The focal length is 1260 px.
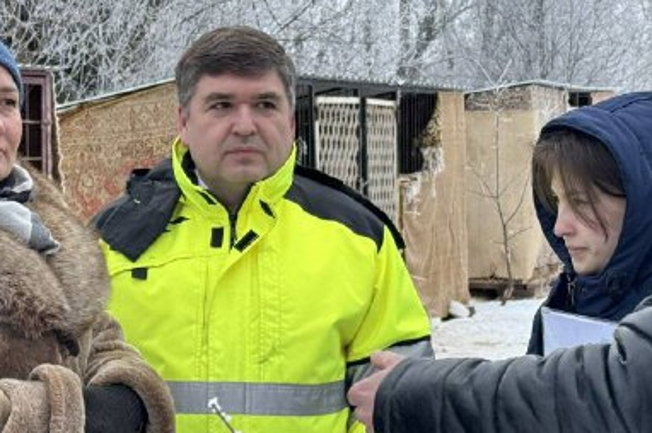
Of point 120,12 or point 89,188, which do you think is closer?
point 89,188

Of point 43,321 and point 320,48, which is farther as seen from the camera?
point 320,48

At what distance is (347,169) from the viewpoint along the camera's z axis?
10962 millimetres

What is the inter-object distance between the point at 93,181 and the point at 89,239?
6.45 m

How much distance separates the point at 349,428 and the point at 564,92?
13.7 metres

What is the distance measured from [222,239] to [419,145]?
1073 centimetres

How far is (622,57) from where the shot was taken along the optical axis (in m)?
25.0

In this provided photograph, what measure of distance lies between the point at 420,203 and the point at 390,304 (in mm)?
9942

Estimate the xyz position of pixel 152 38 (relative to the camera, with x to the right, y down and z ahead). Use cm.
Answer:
(-157, -161, 1133)

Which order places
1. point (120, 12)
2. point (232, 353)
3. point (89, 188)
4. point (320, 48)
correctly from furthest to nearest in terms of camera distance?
point (320, 48), point (120, 12), point (89, 188), point (232, 353)

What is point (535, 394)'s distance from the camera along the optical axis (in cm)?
139

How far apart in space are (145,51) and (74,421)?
9.62m

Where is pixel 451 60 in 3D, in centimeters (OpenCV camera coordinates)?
(222, -278, 2283)

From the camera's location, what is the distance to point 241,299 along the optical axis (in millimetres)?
2535

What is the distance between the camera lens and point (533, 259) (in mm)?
14341

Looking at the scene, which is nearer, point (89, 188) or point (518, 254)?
point (89, 188)

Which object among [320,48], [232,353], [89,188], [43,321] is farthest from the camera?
[320,48]

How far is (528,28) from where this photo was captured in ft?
82.0

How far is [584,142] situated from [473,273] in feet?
41.0

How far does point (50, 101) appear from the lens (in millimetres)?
7106

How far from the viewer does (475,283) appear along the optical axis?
14615mm

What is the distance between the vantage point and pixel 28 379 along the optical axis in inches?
79.0

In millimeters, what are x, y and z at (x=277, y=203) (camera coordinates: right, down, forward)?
(-102, -27, 2615)
